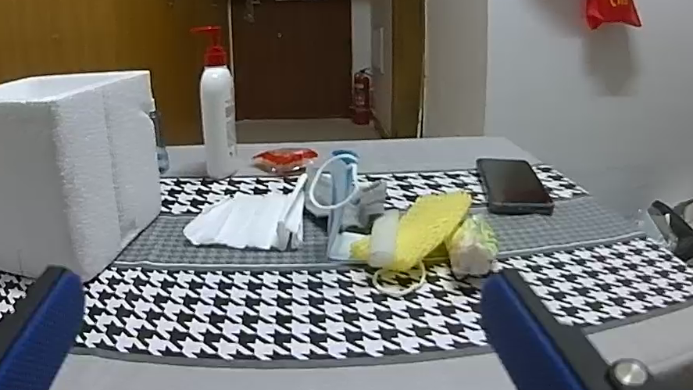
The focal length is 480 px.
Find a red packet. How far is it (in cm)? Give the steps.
Pixel: (285, 157)
Opposite edges: (254, 161), (312, 161)
Apparent span = 312 − 254 = 58 px
Real span ≈ 8.4 cm
Distance from the camera = focal length × real span ÷ apparent span = 480 × 8.4 ÷ 58 = 69.5 cm
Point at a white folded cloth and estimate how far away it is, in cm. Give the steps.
Pixel: (246, 220)
Opposite edges: (191, 243), (303, 209)
Apparent span = √((303 − 191)² + (243 − 209)²) = 117 px
Real span ≈ 12.1 cm
Distance from the camera = focal length × real span ÷ apparent span = 480 × 12.1 ÷ 117 = 49.6 cm
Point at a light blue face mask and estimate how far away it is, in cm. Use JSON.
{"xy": [337, 196], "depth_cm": 41.4}
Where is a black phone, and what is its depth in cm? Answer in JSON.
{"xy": [513, 186], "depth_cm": 52.7}
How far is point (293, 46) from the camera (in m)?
4.133
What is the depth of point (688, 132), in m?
1.475
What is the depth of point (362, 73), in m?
4.075
